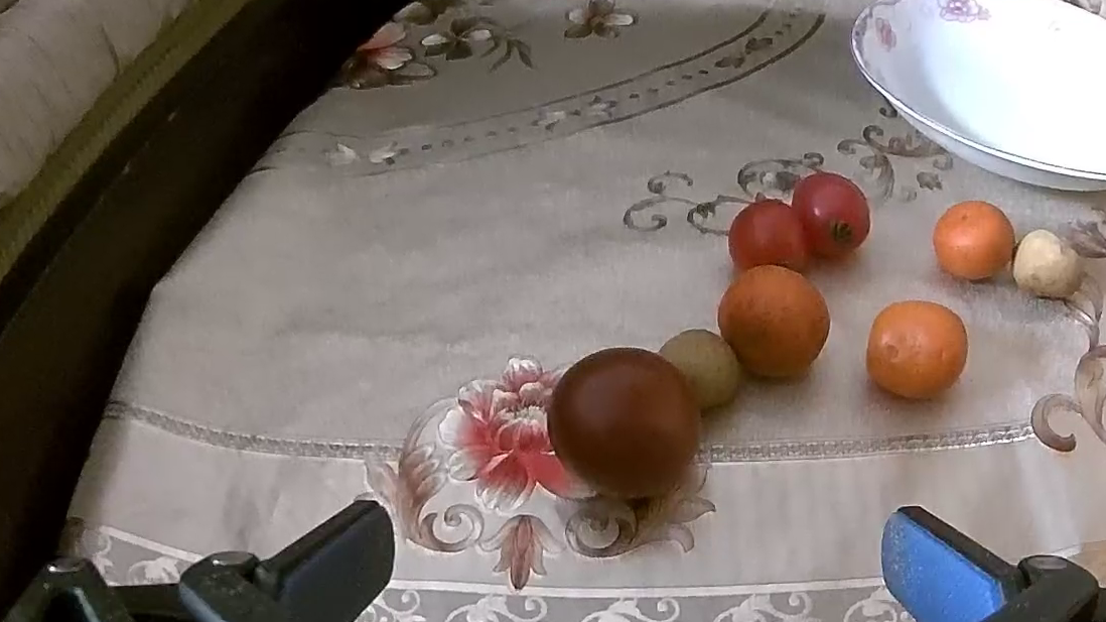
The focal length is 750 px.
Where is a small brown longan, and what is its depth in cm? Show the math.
Pixel: (702, 366)
Endpoints: (682, 332), (732, 400)
Size in pixels = sqrt((732 - 682)^2 + (400 - 332)^2) = 84 px
True size ≈ 2.4 cm
Distance from the camera = focal length * true size / size in pixels = 750 * 2.4 / 84 = 21.4 cm
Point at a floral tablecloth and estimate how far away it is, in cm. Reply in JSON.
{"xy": [328, 281], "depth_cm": 25.8}
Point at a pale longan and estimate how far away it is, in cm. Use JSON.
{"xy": [1046, 262], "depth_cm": 22.7}
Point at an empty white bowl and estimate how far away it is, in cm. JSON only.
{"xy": [1029, 85], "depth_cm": 32.1}
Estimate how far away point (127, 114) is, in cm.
25.0
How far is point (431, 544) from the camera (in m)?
0.194
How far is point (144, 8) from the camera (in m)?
0.233
